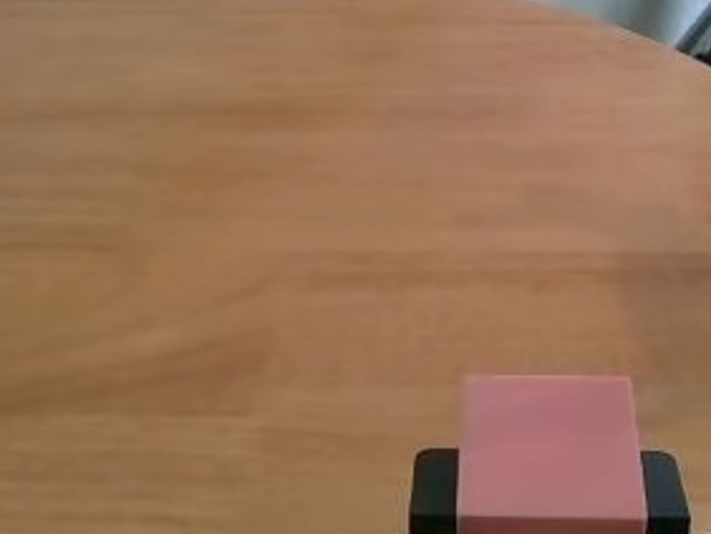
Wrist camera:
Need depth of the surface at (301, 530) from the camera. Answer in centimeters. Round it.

27 centimeters

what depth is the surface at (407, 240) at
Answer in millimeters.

356 millimeters

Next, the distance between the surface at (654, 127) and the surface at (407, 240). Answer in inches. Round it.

5 inches

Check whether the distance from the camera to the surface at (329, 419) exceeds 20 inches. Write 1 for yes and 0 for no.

0

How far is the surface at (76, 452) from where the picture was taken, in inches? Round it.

12 inches

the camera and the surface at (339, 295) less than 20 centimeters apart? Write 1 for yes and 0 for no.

0

